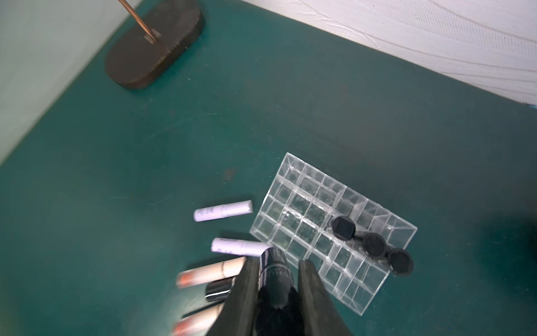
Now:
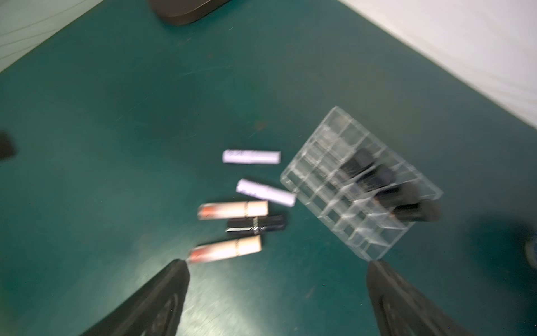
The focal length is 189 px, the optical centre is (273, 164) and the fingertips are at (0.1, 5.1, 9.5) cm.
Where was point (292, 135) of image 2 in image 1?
[263, 176]
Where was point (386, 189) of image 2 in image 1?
[354, 235]
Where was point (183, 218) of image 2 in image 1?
[165, 288]
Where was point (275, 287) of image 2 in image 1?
out of view
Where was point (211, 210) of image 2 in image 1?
[189, 278]
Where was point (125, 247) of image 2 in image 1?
[114, 329]
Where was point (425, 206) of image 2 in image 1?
[395, 257]
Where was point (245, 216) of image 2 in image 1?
[223, 277]
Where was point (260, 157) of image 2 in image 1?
[231, 210]
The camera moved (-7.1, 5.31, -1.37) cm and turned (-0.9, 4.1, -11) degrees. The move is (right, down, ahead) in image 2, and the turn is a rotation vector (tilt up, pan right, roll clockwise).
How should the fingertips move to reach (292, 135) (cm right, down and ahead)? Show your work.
Same point in image 1: (263, 176)
Lens distortion: small
Without the rotation = (263, 176) rotated by (0.9, -4.1, 11) degrees = (248, 170)
Disparity in x = 248 − 292 = -44 px
Pixels from centre = 248 − 273 = -25 px
Depth = (focal length × move right − pixels from centre × move ahead) / disparity = (189 × (-7.1) − (-25) × (-1.37)) / (-44) = (-1341.9 − 34.25) / (-44) = -1376.15 / (-44) = 31.3 cm
Right of the camera ≈ 3.1 cm
Down from the camera ≈ -4.4 cm
Offset = (right, down, depth) − fingertips = (3.1, -4.4, 31.3) − (0.1, 5.1, 9.5) = (3.0, -9.5, 21.8) cm
Between the fingers? no
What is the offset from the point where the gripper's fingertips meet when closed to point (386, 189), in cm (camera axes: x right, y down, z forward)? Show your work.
Same point in image 1: (354, 235)
Lens distortion: small
Without the rotation = (354, 235) rotated by (0.9, -4.1, 11) degrees = (324, 242)
Disparity in x = 324 − 386 = -62 px
Pixels from centre = 324 − 273 = 51 px
Depth = (focal length × move right − pixels from centre × move ahead) / disparity = (189 × (-7.1) − 51 × (-1.37)) / (-62) = (-1341.9 − (-69.87)) / (-62) = -1272.03 / (-62) = 20.5 cm
Right of the camera = (x − centre x) × depth / focal length = (386 − 273) × 20.5 / 189 = 12.3 cm
Down from the camera = (y − centre y) × depth / focal length = (189 − 164) × 20.5 / 189 = 2.7 cm
Offset = (right, down, depth) − fingertips = (12.3, 2.7, 20.5) − (0.1, 5.1, 9.5) = (12.2, -2.4, 11.0) cm
Between the fingers? no
